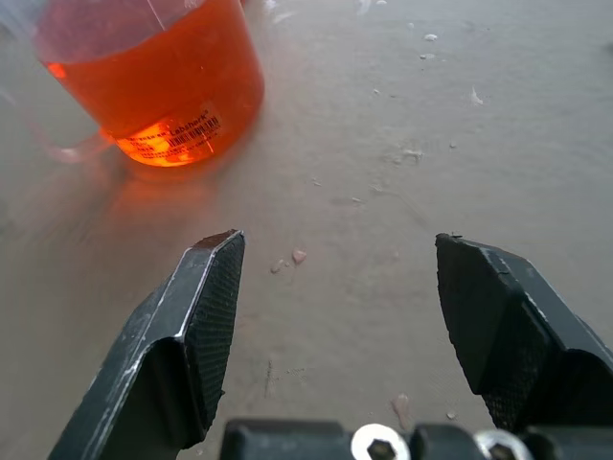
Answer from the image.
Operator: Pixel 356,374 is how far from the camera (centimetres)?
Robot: 12.3 centimetres
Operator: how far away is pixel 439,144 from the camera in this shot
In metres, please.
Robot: 0.163 metres
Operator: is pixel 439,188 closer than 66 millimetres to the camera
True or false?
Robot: false
